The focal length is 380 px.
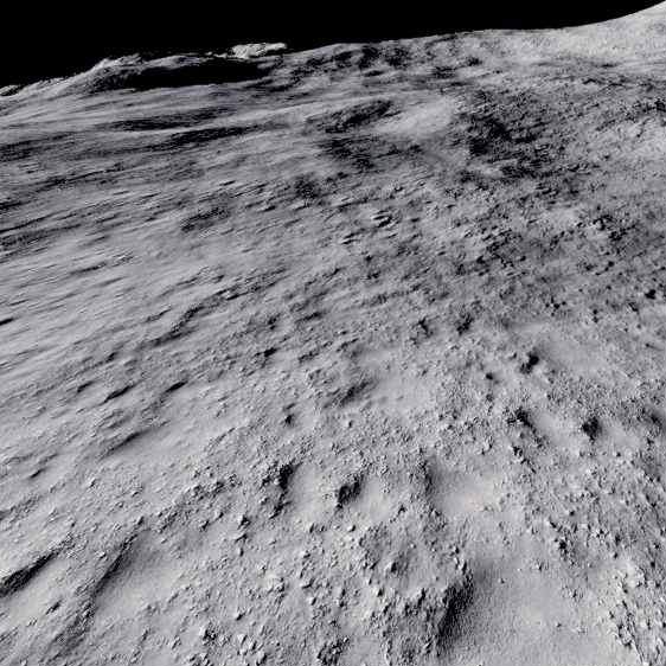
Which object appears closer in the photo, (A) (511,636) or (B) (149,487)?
(A) (511,636)

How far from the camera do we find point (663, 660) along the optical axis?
3.20m

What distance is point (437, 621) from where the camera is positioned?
3719 mm

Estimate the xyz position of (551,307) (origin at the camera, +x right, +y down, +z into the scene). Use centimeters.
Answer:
(626, -72, 1055)

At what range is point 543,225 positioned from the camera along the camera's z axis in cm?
1767

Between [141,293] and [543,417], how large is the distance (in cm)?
1325

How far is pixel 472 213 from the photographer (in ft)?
65.4

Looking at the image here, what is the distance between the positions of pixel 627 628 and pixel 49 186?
41531 millimetres

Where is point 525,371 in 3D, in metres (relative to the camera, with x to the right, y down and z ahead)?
(4.03, 0.81, 7.70)

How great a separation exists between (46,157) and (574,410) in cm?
5322

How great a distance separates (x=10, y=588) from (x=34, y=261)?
1831cm

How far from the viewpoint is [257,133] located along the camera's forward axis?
50.8m

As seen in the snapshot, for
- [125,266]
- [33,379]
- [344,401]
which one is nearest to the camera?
[344,401]

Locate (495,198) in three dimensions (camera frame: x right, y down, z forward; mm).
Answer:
(9626, -7896, 22054)

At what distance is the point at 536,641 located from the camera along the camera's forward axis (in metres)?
3.46

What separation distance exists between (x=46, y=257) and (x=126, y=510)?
18.2m

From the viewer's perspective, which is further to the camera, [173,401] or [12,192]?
[12,192]

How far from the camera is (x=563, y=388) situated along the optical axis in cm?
707

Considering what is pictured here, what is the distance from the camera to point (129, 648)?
383 centimetres

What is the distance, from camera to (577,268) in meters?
13.2

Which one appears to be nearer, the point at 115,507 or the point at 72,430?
the point at 115,507

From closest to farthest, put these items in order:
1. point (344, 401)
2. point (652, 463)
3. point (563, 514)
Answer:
point (563, 514) → point (652, 463) → point (344, 401)

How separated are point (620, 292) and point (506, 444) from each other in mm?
8754
